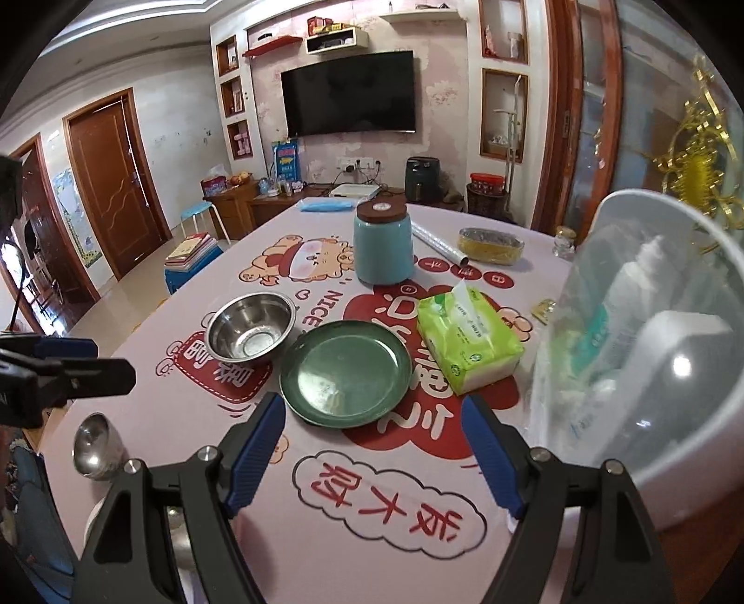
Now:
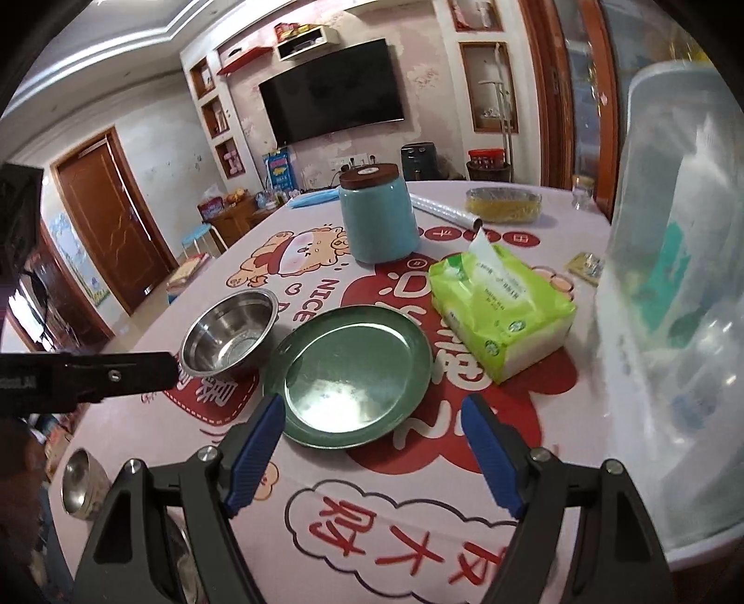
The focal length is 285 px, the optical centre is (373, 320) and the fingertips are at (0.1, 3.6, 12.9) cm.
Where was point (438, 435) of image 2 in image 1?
[410, 426]
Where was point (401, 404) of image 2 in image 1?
[386, 401]
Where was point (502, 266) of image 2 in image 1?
[474, 311]
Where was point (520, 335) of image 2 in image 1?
[477, 364]
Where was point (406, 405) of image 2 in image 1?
[389, 403]
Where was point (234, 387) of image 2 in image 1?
[250, 372]
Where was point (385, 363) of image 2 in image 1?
[377, 369]
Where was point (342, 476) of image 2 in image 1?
[337, 448]
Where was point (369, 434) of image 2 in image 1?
[360, 420]
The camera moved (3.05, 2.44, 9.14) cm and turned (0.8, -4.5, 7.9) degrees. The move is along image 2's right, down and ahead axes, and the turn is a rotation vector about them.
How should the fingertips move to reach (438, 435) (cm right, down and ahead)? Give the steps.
Match in image 1: (410, 426)
Lens distortion: small
With the camera's turn undone = (410, 426) rotated by (-0.8, 4.5, -7.9) degrees = (448, 424)
Disparity in y = 424 − 435 = -11 px
Pixels from centre = 424 − 320 = 104 px
Depth = (focal length × move down − pixels from centre × move ahead) / disparity = (285 × 2.44 − 104 × 9.14) / (-11) = (695.4 − 950.56) / (-11) = -255.16 / (-11) = 23.2 cm
Right of the camera ≈ 5.7 cm
Down from the camera ≈ 10.2 cm
Offset = (right, down, depth) − fingertips = (5.7, 10.2, 23.2) − (0.1, 3.6, 12.9) = (5.6, 6.6, 10.3) cm
If I closed now, would that point be between the fingertips? no
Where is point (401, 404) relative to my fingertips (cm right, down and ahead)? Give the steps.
Match in image 1: (386, 401)
Lens distortion: small
With the camera's turn undone = (386, 401) rotated by (-0.8, 4.5, -7.9) degrees = (420, 402)
Disparity in x = 420 − 401 = 19 px
Pixels from centre = 420 − 373 = 47 px
Depth = (focal length × move right − pixels from centre × move ahead) / disparity = (285 × 3.05 − 47 × 9.14) / 19 = (869.25 − 429.58) / 19 = 439.67 / 19 = 23.1 cm
Right of the camera ≈ 2.3 cm
Down from the camera ≈ 7.1 cm
Offset = (right, down, depth) − fingertips = (2.3, 7.1, 23.1) − (0.1, 3.6, 12.9) = (2.2, 3.5, 10.2) cm
If I closed now, would that point be between the fingertips? no
